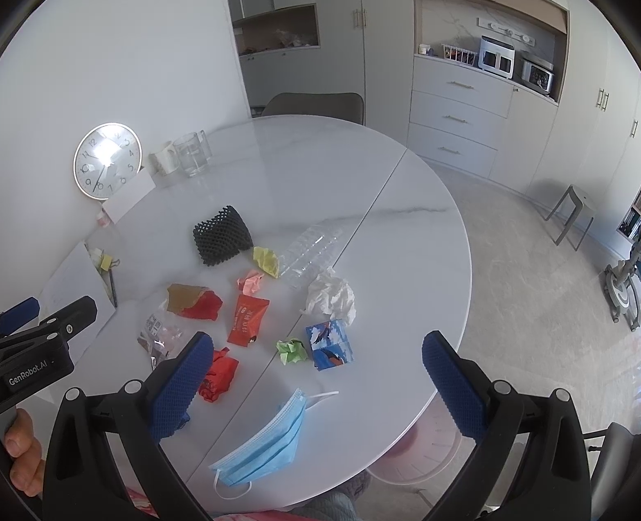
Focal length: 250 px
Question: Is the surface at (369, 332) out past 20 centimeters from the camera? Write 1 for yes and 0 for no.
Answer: 1

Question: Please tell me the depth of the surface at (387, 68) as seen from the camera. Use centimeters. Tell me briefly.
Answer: The range from the camera to the surface at (387, 68) is 150.0 centimeters.

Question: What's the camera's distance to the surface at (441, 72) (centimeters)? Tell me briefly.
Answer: From the lens, the surface at (441, 72) is about 131.7 centimeters away.

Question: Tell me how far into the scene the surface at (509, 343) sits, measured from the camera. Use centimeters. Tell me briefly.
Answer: The range from the camera to the surface at (509, 343) is 96.4 centimeters.

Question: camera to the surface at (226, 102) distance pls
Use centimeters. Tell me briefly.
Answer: The z-distance from the camera to the surface at (226, 102) is 92.8 centimeters.

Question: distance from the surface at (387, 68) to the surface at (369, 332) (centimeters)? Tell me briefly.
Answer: The distance separating the surface at (387, 68) and the surface at (369, 332) is roughly 202.8 centimeters.

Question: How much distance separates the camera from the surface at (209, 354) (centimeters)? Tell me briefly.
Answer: Relative to the camera, the surface at (209, 354) sits at a depth of 10.1 centimeters.

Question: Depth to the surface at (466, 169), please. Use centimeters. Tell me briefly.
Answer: The surface at (466, 169) sits 180.8 centimeters from the camera.

